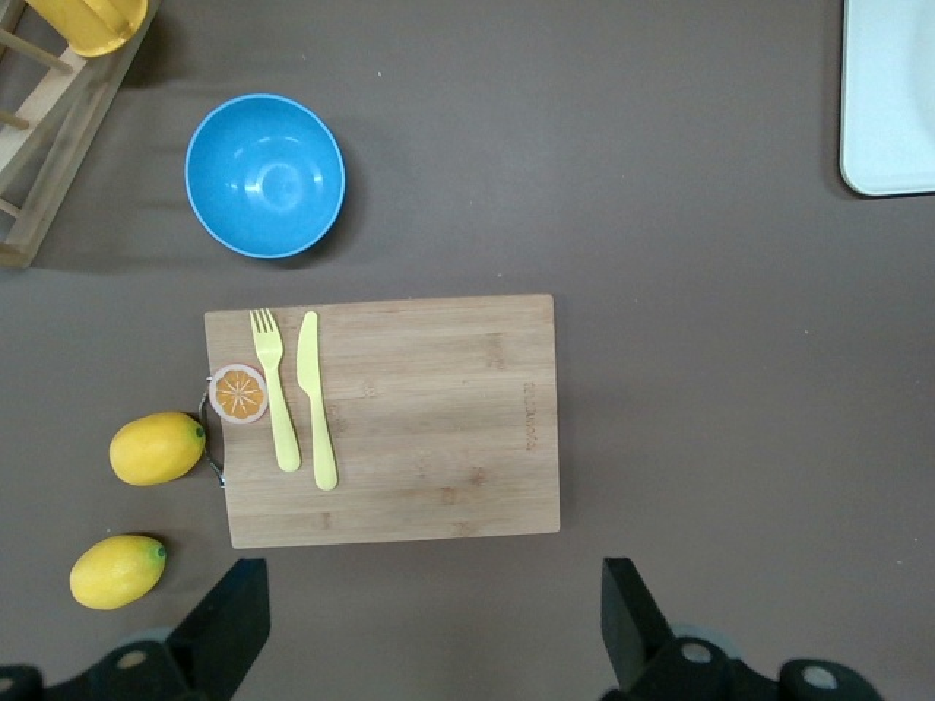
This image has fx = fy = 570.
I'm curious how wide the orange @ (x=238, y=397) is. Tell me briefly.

About 5.5 centimetres.

